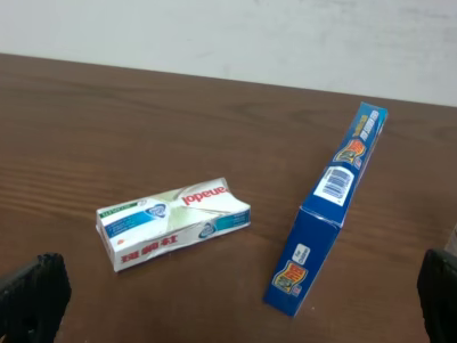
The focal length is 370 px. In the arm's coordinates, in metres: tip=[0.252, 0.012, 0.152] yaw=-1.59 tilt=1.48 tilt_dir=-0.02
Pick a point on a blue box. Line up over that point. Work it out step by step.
Blue box: pixel (321, 211)
Going straight down, the gripper lands: below the image
Error right in the image ≈ 0.056 m
Error up in the image ≈ 0.095 m
Image right, in the arm's axes = (cos(yaw), sin(yaw)) = (cos(-1.59), sin(-1.59)) = (-0.019, -1.000)
Image up, in the arm's axes = (-sin(yaw), cos(yaw)) = (1.000, -0.019)
Move = error right × image right + error up × image up = 0.056 × (-0.019, -1.000) + 0.095 × (1.000, -0.019) = (0.094, -0.058) m
Target = tip + move = (0.252, 0.012) + (0.094, -0.058) = (0.346, -0.046) m
Distance to move = √(0.094² + (-0.058)²) = 0.110 m
Already lined up (within 0.02 m)? 0.110 ≥ 0.02, so no
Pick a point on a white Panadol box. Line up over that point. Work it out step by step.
White Panadol box: pixel (153, 225)
Going straight down, the gripper lands: below the image
Error right in the image ≈ -0.050 m
Error up in the image ≈ 0.144 m
Image right, in the arm's axes = (cos(yaw), sin(yaw)) = (cos(-1.59), sin(-1.59)) = (-0.019, -1.000)
Image up, in the arm's axes = (-sin(yaw), cos(yaw)) = (1.000, -0.019)
Move = error right × image right + error up × image up = -0.050 × (-0.019, -1.000) + 0.144 × (1.000, -0.019) = (0.145, 0.047) m
Target = tip + move = (0.252, 0.012) + (0.145, 0.047) = (0.397, 0.059) m
Distance to move = √(0.145² + 0.047²) = 0.152 m
Already lined up (within 0.02 m)? 0.152 ≥ 0.02, so no
